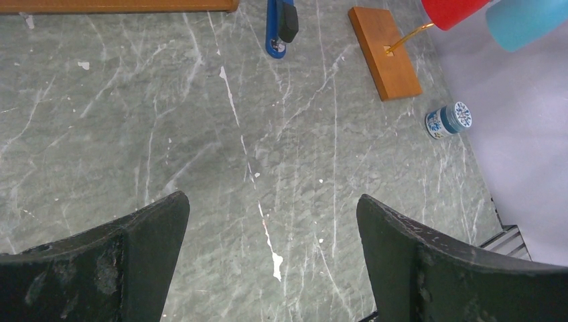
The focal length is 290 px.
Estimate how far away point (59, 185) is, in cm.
31.2
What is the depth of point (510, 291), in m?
0.051
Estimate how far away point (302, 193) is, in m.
0.453
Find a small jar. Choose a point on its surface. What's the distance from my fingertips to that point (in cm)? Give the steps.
Where the fingertips would meet: at (271, 196), depth: about 14.9 cm
Small jar: at (448, 121), depth: about 60.7 cm
Forward = object depth - fingertip depth = 60.7 - 14.9 = 45.8 cm
Right of the fingertips: about 35.5 cm
Down from the fingertips: about -10.5 cm
Distance = sqrt(forward^2 + right^2 + down^2) = sqrt(45.8^2 + 35.5^2 + (-10.5)^2) = 58.9 cm
